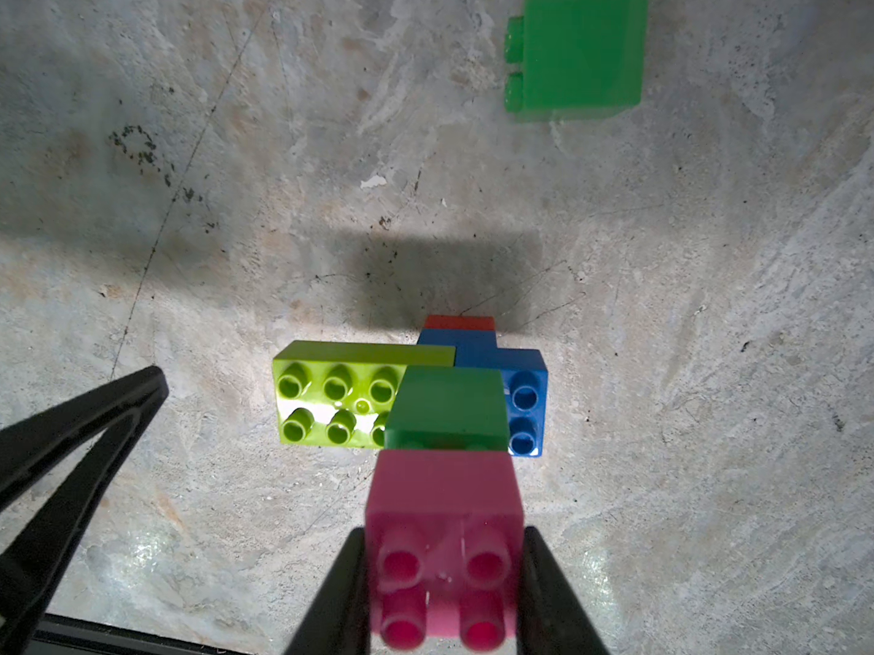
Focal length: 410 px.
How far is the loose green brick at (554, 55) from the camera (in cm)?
14.0
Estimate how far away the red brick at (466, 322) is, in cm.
19.3
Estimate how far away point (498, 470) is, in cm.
9.1
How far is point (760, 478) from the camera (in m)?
0.21
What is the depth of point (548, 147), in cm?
17.6
